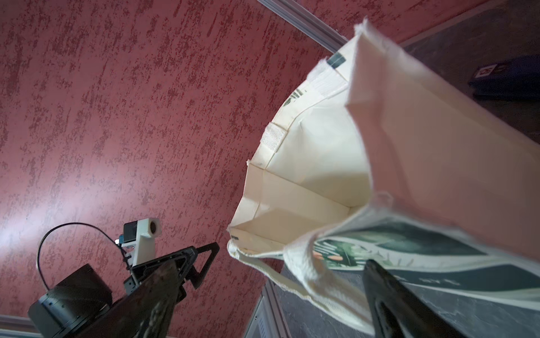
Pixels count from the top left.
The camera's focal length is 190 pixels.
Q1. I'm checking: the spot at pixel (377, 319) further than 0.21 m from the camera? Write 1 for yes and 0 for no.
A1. 0

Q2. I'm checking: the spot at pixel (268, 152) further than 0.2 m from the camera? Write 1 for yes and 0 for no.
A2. 1

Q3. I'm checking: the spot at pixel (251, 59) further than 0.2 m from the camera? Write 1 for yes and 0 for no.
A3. 1

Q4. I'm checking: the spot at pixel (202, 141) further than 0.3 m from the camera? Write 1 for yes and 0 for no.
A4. 1

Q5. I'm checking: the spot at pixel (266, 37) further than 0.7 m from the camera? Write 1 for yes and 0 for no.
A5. 0

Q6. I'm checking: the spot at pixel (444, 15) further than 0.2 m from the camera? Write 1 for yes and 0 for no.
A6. 1

